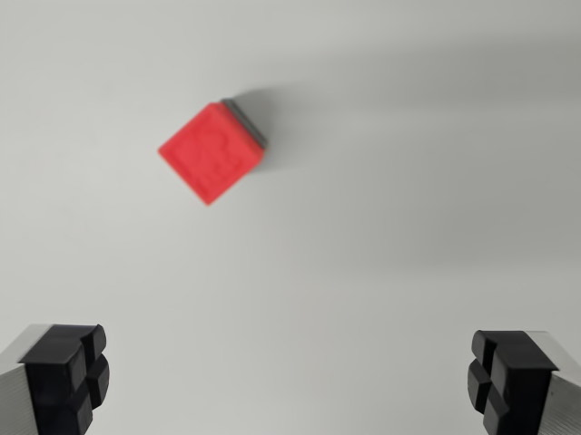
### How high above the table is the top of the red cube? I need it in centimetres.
10.3 centimetres

